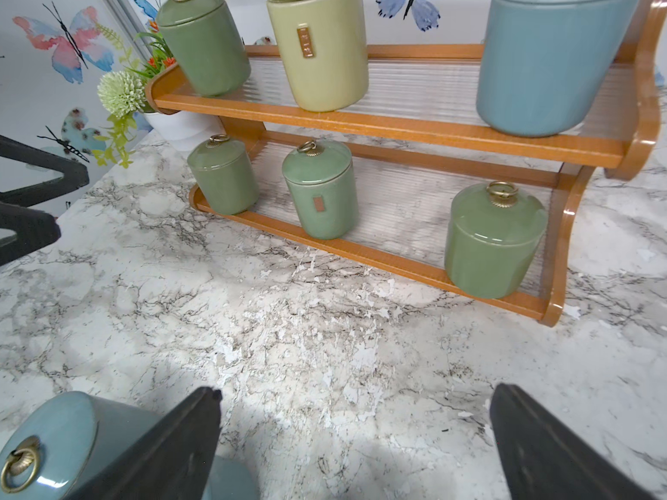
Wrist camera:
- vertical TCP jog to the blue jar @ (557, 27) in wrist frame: 11.4 centimeters up
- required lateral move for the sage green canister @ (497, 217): Right
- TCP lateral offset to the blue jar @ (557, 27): 10.6 centimeters to the right
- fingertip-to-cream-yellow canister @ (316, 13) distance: 24.4 centimeters
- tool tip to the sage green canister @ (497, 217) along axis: 15.7 centimeters
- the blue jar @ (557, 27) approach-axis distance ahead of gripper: 12.6 centimeters
